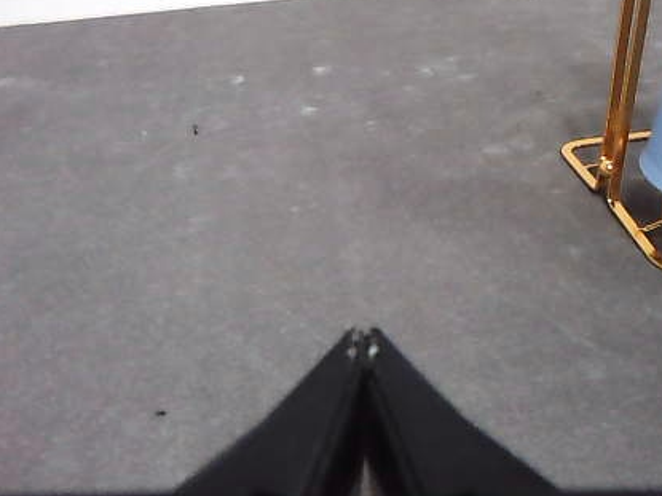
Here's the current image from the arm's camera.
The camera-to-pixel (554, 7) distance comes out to 61.6 centimeters.
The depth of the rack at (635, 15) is 32.4 centimeters.
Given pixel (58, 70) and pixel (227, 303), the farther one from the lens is pixel (58, 70).
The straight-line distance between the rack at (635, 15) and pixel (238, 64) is 31.9 centimeters.
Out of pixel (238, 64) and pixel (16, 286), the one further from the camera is pixel (238, 64).
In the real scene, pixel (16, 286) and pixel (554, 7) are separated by 49.0 centimeters, point to point.
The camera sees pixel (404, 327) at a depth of 30.5 centimeters.
